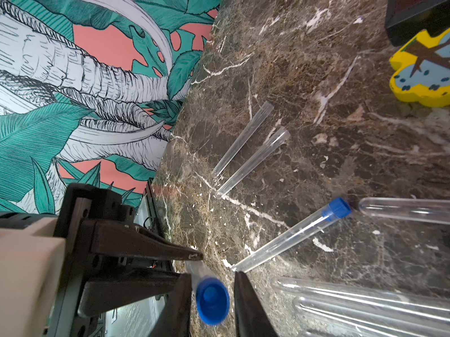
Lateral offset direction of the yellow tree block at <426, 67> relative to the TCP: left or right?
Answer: right
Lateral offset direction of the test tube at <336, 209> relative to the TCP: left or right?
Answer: right
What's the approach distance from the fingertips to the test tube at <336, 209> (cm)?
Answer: around 7.1 cm
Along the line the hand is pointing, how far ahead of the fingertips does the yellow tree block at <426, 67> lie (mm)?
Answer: around 92 mm
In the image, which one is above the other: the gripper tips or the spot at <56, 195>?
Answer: the spot at <56, 195>
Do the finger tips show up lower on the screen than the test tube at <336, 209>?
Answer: yes
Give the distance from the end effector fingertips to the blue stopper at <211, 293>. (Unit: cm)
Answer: around 0.9 cm
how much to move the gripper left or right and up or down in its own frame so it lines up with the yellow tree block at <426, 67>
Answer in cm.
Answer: 15.5 cm to the right / 9.1 cm up
